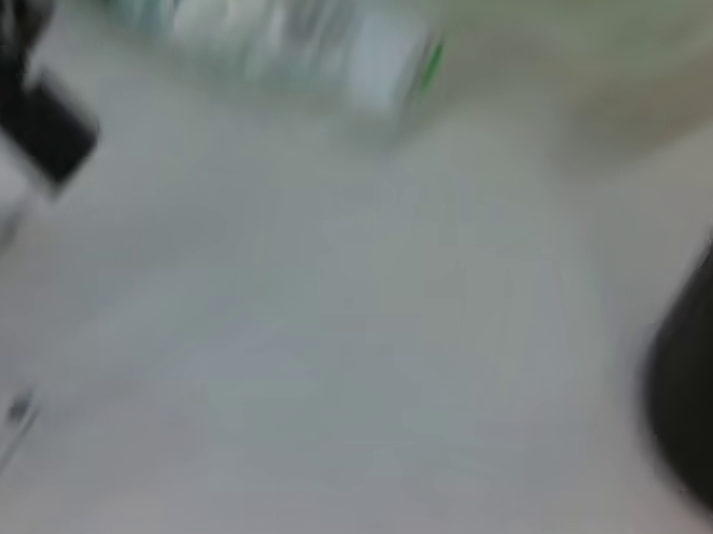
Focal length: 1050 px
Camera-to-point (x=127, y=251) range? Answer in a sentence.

Point (x=127, y=251) sits 325 mm from the camera.

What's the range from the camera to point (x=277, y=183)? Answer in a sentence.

Looking through the camera, point (x=277, y=183) is about 334 mm away.

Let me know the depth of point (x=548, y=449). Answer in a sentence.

The image puts point (x=548, y=449) at a depth of 294 mm.

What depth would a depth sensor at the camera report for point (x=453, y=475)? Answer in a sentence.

Point (x=453, y=475) sits 292 mm from the camera.

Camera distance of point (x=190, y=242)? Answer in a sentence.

Point (x=190, y=242) appears at a camera distance of 325 mm.

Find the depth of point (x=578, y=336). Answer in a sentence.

The camera is separated from point (x=578, y=336) by 308 mm.

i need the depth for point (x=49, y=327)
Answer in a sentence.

Point (x=49, y=327) lies at roughly 314 mm from the camera.

